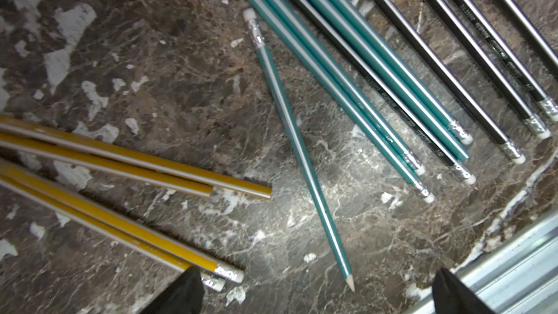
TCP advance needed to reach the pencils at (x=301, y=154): 72 millimeters.
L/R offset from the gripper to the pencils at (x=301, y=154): Left 9 millimeters.
